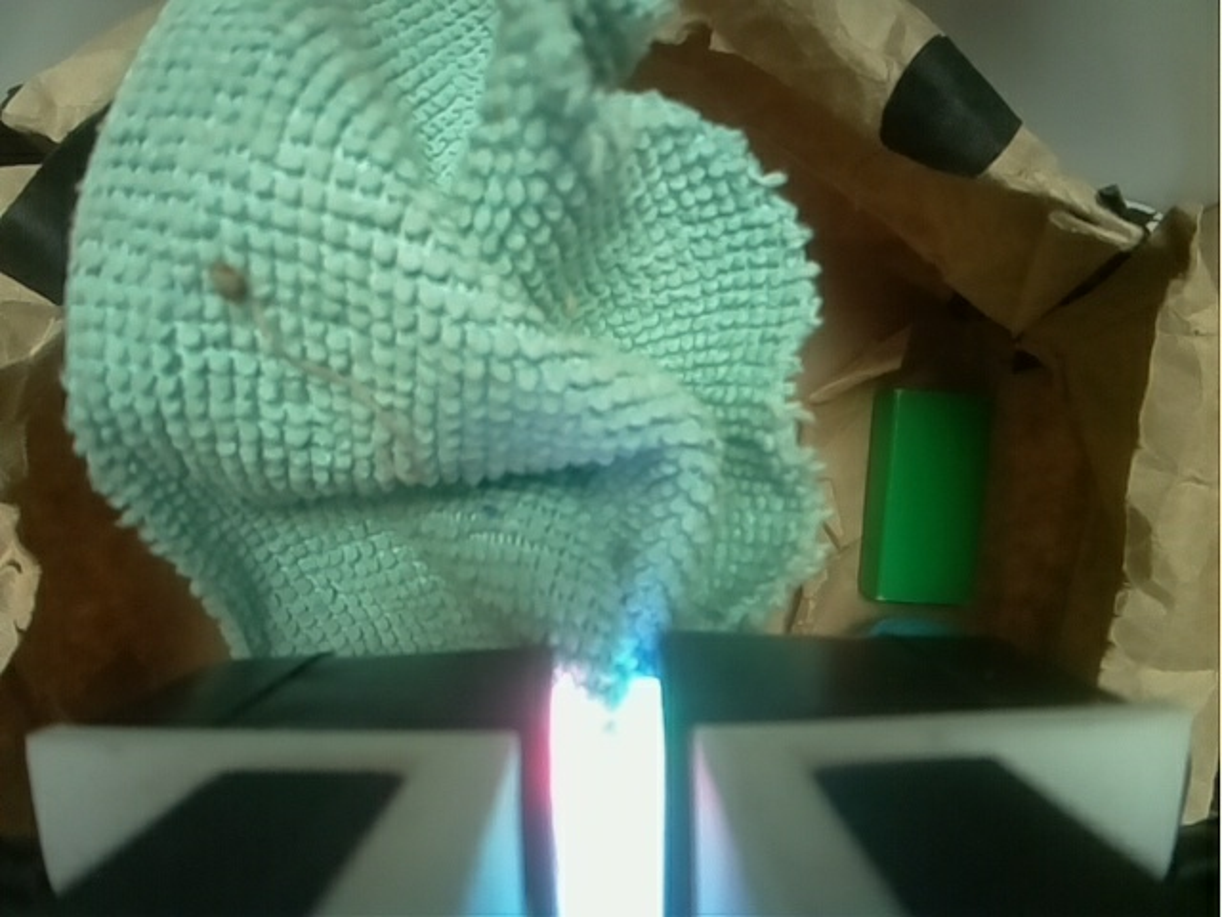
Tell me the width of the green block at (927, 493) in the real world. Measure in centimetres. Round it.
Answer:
Approximately 3 centimetres.
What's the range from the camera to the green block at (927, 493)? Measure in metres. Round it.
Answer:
Approximately 0.18 metres.
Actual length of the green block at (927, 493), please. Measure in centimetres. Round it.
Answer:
Approximately 6 centimetres.
